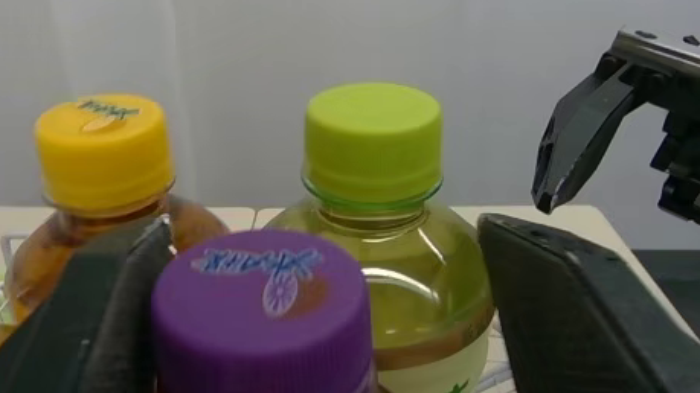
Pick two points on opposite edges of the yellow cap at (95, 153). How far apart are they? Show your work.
Actual span ≈ 2.6 cm
Endpoints: (41, 163), (167, 142)
Apparent span = √((167 - 41)² + (163 - 142)²) = 128 px
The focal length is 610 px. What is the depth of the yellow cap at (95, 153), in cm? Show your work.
Distance from the camera = focal length × actual span / apparent span = 610 × 2.6 / 128 = 12.4 cm
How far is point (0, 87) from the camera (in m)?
0.89
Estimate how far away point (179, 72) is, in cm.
94.5
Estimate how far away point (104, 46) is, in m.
0.89
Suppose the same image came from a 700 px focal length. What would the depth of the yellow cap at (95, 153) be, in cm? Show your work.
Distance from the camera = focal length × actual span / apparent span = 700 × 2.6 / 128 = 14.2 cm
